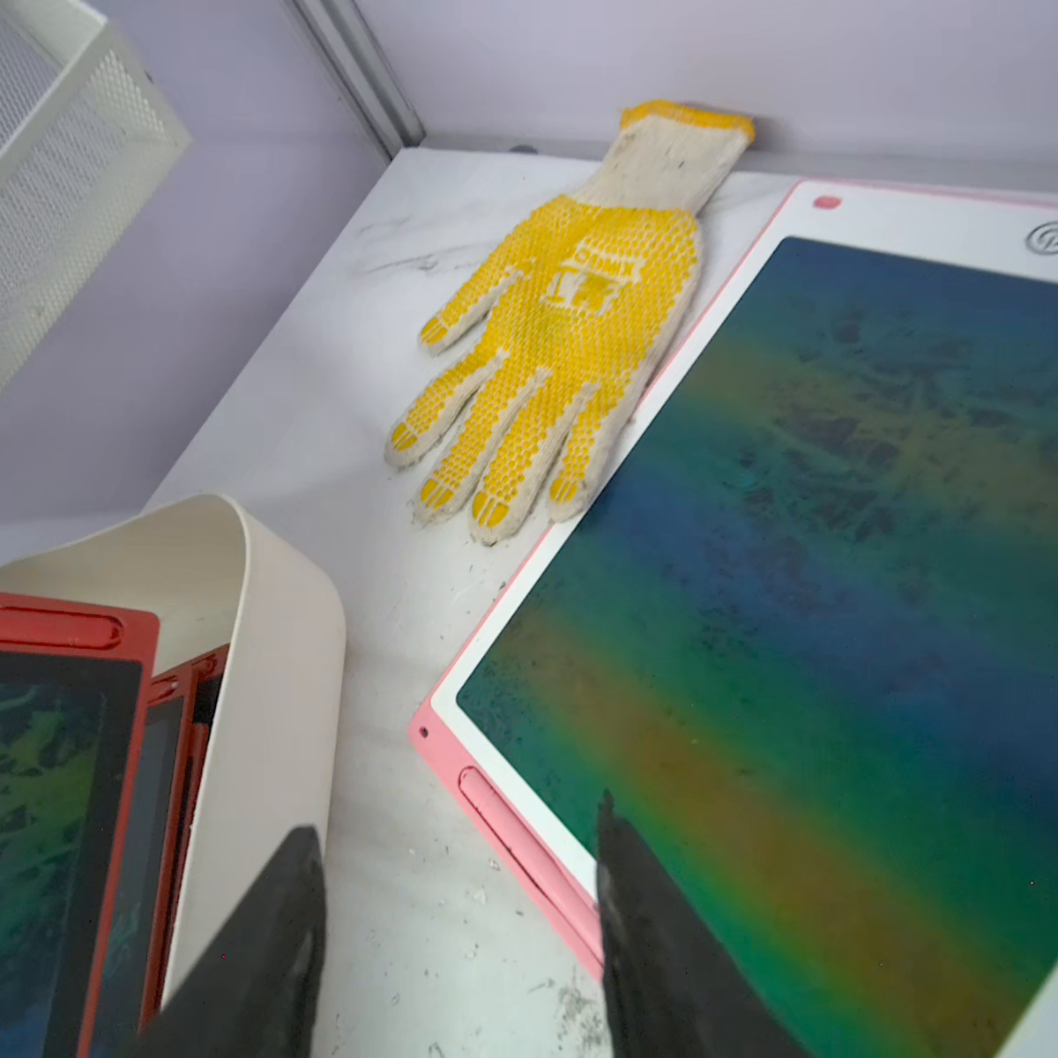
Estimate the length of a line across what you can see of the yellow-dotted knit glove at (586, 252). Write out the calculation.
Physical size ~ 22.4 cm
Edge pixels: (460, 506), (662, 102)
Size in pixels = sqrt((662 - 460)**2 + (506 - 102)**2) = 452 px
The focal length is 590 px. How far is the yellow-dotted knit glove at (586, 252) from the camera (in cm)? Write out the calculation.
Depth = focal length * physical size / size in pixels = 590 * 22.4 / 452 = 29.2 cm
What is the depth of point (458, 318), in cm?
33.5
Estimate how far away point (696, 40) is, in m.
0.294
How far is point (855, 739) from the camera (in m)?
0.176
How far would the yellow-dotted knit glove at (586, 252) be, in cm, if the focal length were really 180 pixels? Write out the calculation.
Depth = focal length * physical size / size in pixels = 180 * 22.4 / 452 = 8.9 cm
